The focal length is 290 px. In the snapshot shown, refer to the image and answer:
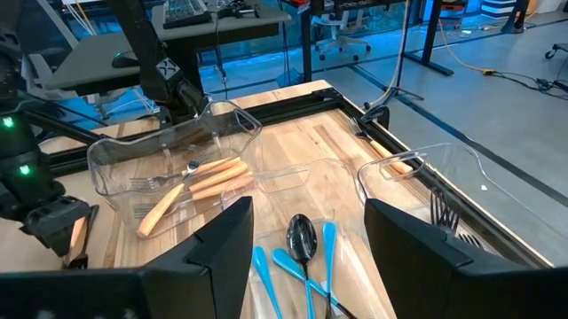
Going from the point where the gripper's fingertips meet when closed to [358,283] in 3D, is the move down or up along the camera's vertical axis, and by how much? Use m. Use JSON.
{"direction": "down", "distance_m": 0.137}

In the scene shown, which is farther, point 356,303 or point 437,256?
point 356,303

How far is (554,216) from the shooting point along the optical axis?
57.62 inches

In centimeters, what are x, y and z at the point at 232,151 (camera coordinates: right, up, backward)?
(-11.7, 1.6, -58.2)

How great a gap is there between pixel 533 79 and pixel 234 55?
310.8cm

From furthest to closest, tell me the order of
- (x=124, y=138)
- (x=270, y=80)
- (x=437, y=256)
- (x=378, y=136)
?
(x=270, y=80) > (x=124, y=138) > (x=378, y=136) > (x=437, y=256)

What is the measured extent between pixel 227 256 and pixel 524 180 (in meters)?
2.137

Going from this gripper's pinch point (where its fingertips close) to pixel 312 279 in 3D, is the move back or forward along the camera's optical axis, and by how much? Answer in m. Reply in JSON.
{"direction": "forward", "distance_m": 0.253}

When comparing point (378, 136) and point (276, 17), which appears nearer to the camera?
point (378, 136)

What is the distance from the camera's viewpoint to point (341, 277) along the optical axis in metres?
0.364

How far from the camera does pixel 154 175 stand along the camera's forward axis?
0.558 metres

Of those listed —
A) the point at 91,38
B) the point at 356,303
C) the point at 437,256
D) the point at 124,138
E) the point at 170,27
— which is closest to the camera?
the point at 437,256

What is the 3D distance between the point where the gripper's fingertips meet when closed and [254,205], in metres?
0.380

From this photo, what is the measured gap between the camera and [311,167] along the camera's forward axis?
0.546m

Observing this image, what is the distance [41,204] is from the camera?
357 millimetres

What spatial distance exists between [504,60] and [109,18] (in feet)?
13.014

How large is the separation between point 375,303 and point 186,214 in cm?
31.0

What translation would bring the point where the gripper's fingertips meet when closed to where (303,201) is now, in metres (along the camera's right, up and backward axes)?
(0.013, -0.052, -0.368)

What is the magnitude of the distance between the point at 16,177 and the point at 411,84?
2.997 meters

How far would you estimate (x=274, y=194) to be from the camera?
1.624 ft

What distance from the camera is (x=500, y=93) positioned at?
252.3 centimetres

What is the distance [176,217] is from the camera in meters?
0.465

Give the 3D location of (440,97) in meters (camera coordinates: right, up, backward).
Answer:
(1.348, 0.546, -2.553)

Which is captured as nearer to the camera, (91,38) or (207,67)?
(91,38)

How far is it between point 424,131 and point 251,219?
2314 mm

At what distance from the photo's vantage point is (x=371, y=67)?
3201mm

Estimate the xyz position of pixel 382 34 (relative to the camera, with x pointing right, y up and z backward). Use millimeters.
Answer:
(1244, 1685, -3852)
